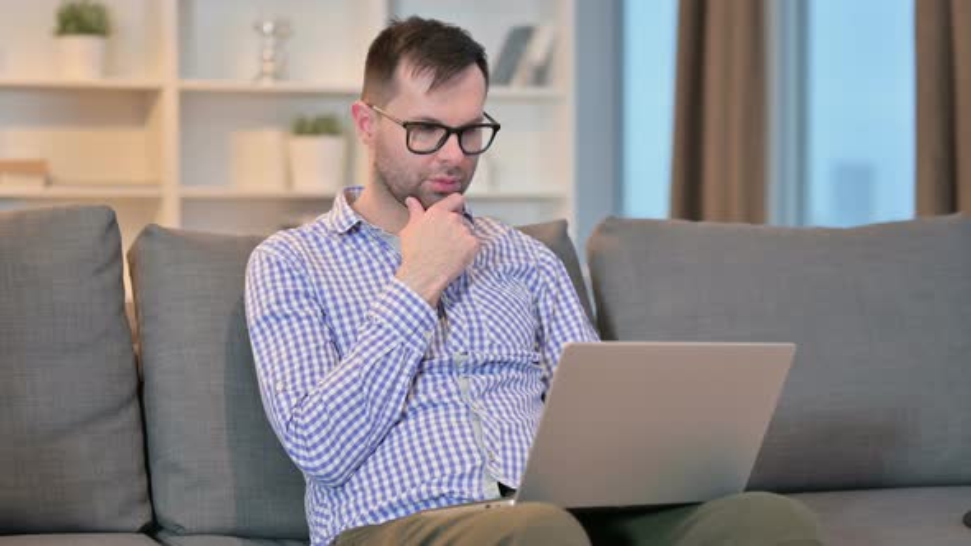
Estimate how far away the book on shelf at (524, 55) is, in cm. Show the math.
Edge pixels: (496, 57), (553, 56)
Real size ≈ 19.1 cm
Apparent size = √((553 − 496)² + (57 − 56)²) = 57 px
Focal length ≈ 2490 px
Distance from the camera = focal length × real size ÷ apparent size = 2490 × 19.1 ÷ 57 = 834.4 cm
